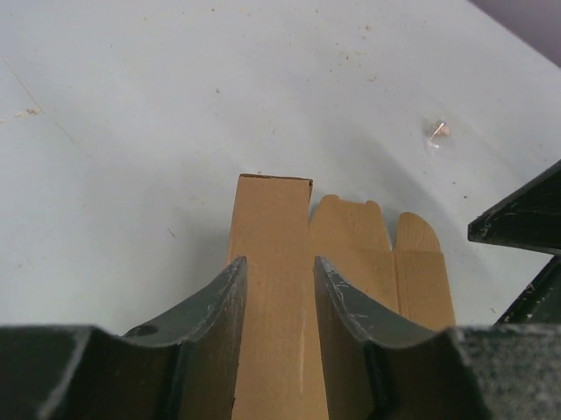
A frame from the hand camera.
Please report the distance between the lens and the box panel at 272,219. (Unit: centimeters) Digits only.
21

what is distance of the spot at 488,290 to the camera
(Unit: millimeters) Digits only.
324

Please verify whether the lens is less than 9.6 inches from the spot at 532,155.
no

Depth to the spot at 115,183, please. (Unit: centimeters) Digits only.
31

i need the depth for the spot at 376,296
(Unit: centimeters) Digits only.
29

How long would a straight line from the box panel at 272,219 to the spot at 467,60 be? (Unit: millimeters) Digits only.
466

